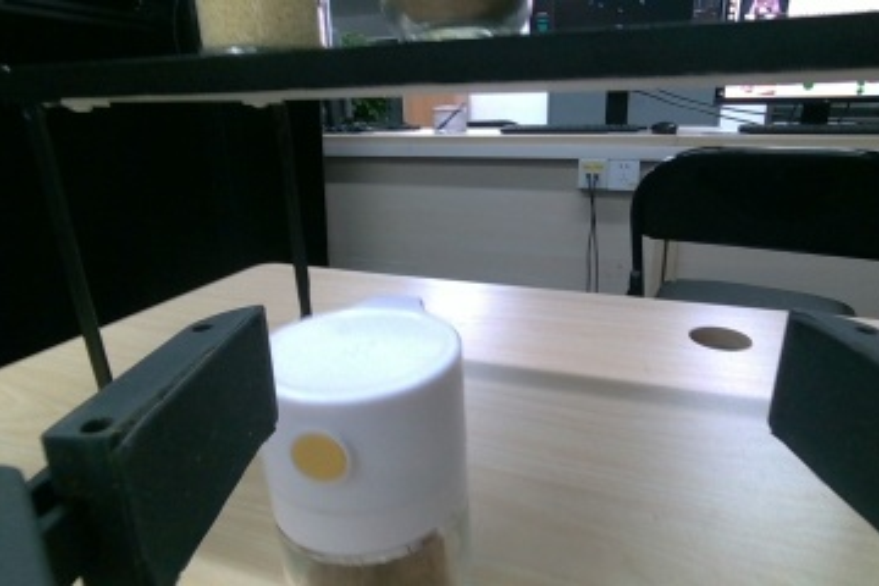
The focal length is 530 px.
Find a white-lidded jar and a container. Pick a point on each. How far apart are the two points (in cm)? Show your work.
White-lidded jar: pixel (365, 452), depth ≈ 12.9 cm
Container: pixel (245, 25), depth ≈ 21.6 cm
Offset across the image ≈ 16.3 cm
Depth offset = 21.6 − 12.9 = 8.7 cm
Straight-line distance = √(offset across the image² + depth offset²) = √(16.3² + 8.7²) = 18.5 cm
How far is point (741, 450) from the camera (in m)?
0.31
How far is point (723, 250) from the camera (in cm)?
140.7
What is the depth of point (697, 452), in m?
0.31
